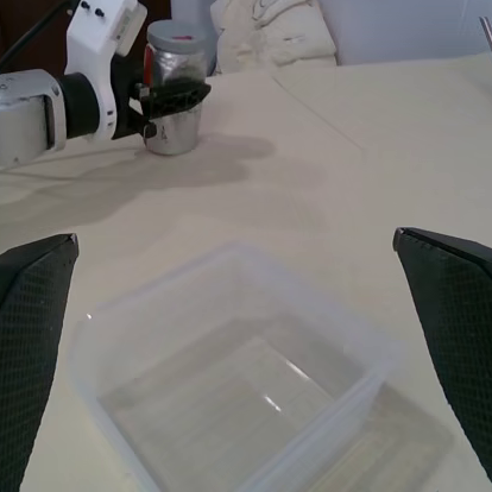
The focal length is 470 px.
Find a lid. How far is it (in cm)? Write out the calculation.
Location: (177, 37)
Edges: (147, 32), (204, 41)
Size in the image = sqrt((204 - 147)^2 + (41 - 32)^2) = 58 px
Physical size: about 4.6 cm
Depth = focal length * physical size / size in the image = 470 * 4.6 / 58 = 37.3 cm
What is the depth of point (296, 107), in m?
0.540
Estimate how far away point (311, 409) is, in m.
0.220
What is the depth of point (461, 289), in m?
0.077
